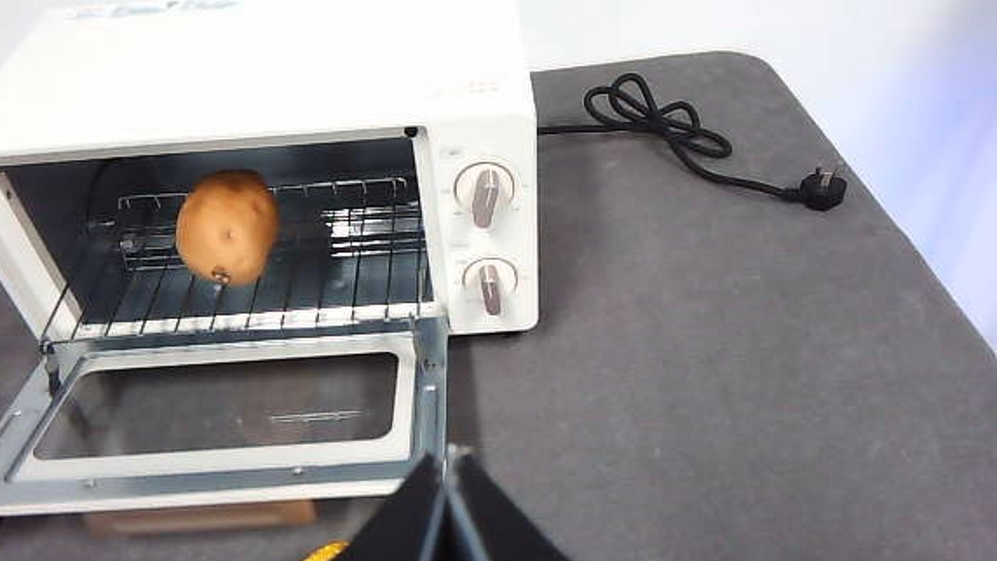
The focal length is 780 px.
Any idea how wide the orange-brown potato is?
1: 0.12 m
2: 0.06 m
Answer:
2: 0.06 m
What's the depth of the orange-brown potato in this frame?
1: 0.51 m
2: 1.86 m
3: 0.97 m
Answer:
1: 0.51 m
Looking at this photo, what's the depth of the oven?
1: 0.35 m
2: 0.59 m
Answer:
2: 0.59 m
